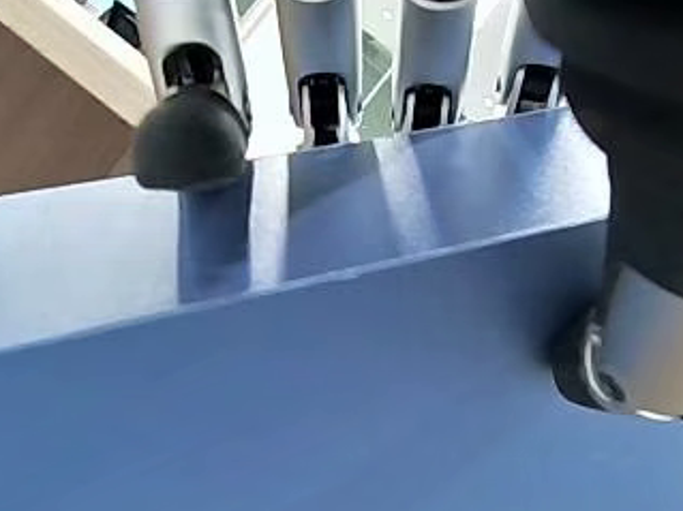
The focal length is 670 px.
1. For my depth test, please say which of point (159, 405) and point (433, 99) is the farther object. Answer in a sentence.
The more distant is point (433, 99).
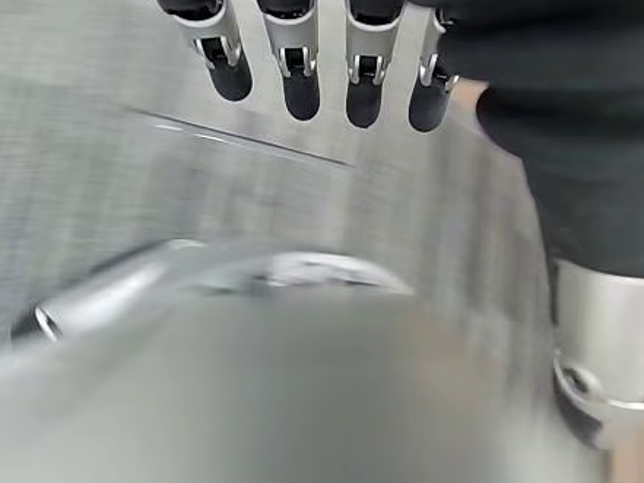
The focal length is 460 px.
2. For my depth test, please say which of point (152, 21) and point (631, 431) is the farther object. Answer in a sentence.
The more distant is point (152, 21).
